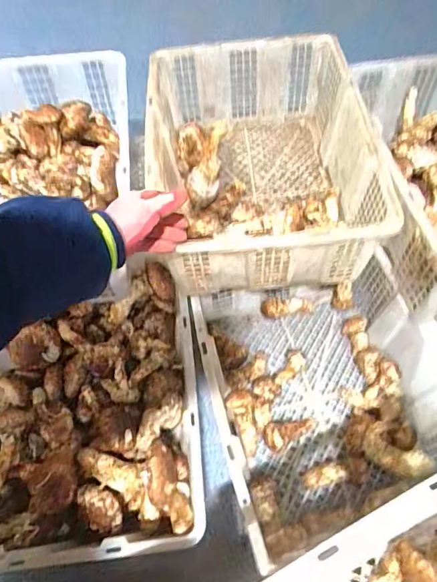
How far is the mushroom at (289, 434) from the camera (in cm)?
74.4
